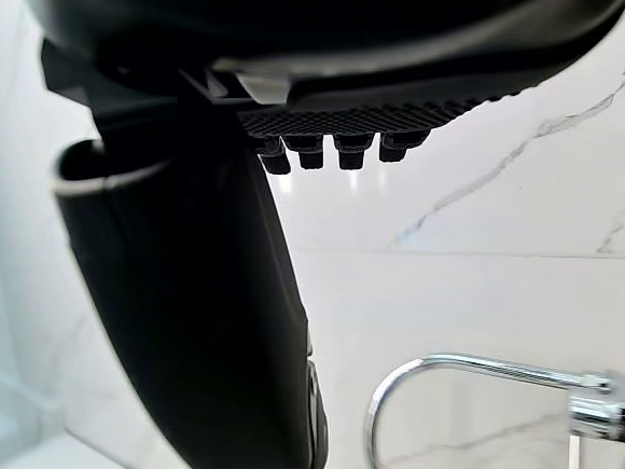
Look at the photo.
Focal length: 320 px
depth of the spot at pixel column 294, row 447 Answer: ~2.9 in
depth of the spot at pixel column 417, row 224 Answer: ~19.2 in
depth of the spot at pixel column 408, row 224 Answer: ~19.5 in
